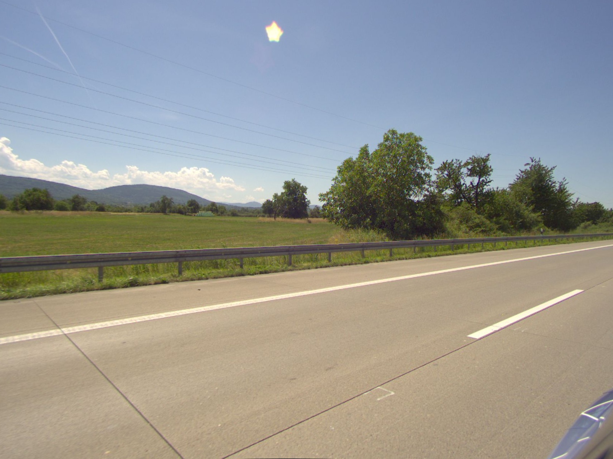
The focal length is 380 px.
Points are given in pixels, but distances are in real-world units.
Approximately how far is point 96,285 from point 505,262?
551 inches

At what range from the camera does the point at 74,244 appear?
28.5 metres

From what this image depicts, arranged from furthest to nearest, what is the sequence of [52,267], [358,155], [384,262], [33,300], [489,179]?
[489,179]
[358,155]
[384,262]
[52,267]
[33,300]

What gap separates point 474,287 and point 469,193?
44614mm

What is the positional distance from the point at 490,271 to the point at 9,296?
41.5 ft

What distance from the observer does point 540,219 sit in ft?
191

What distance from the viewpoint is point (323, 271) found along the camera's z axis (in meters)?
11.7

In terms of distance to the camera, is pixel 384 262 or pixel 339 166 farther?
pixel 339 166

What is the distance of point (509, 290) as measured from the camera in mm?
8677

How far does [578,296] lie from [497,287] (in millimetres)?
1493

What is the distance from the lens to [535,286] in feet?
30.8

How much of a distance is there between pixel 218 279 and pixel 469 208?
49.9m

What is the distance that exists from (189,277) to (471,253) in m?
14.8

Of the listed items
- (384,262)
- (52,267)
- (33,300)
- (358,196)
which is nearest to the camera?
(33,300)

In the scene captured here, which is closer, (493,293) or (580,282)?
(493,293)

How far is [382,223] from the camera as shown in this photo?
3570cm

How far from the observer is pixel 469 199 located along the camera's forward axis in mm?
52258

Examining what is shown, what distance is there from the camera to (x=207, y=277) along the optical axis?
10.0m

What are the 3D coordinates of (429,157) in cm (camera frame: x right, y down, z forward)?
(1093, -618, 3428)

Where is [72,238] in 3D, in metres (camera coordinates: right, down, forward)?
(-21.84, 0.80, 34.54)

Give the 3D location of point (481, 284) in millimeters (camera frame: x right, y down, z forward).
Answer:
(4241, 1297, 9486)

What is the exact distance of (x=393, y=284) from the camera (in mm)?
9350

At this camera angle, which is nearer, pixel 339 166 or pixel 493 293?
pixel 493 293
